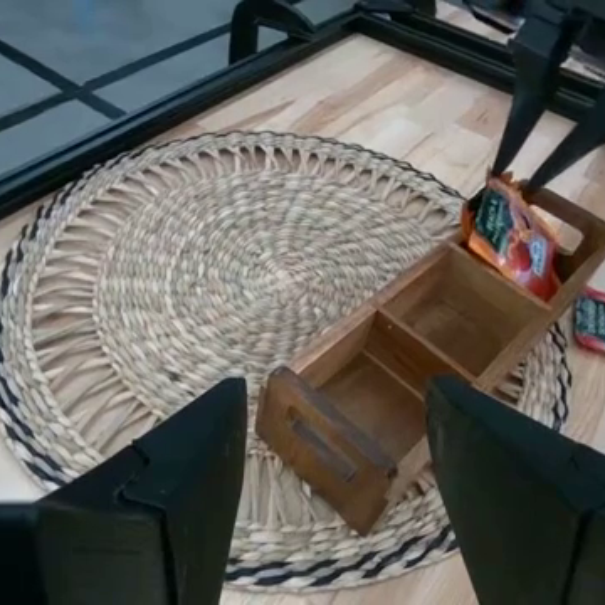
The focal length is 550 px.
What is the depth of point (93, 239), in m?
0.376
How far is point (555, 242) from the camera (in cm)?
35.9
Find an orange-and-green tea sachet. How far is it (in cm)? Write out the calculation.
Position in the image: (508, 244)
Opposite edges: (470, 198), (552, 264)
Apparent size = sqrt((552 - 470)^2 + (264 - 198)^2) = 105 px
Physical size: about 7.0 cm
Depth = focal length * physical size / apparent size = 550 * 7.0 / 105 = 36.7 cm
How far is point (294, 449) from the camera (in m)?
0.268
